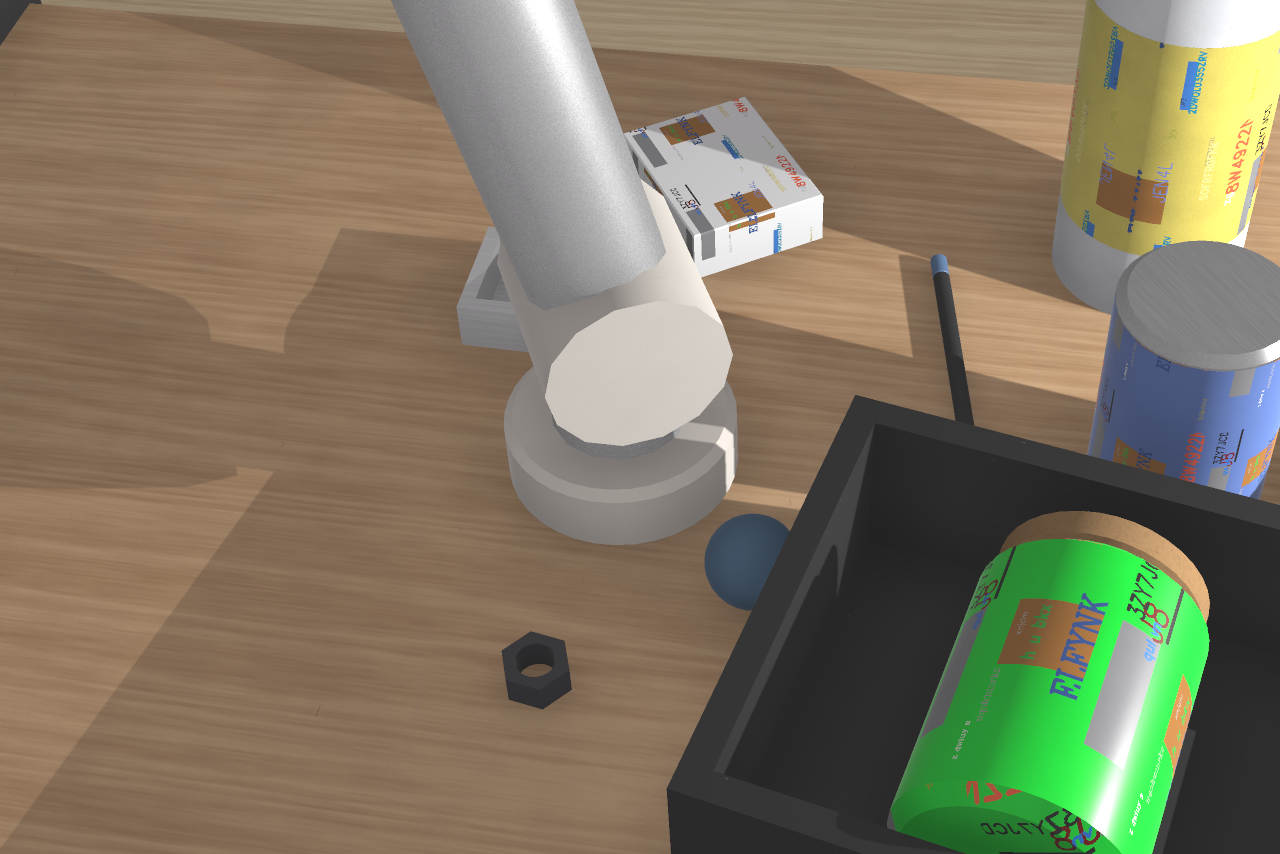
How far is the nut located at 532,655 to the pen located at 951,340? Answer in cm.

~25 cm

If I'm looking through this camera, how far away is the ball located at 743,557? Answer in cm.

~79 cm

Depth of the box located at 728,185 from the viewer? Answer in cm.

~96 cm

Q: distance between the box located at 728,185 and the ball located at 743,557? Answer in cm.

~24 cm

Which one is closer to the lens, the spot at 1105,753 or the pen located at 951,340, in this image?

the spot at 1105,753

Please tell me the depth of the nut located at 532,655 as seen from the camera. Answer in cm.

~80 cm

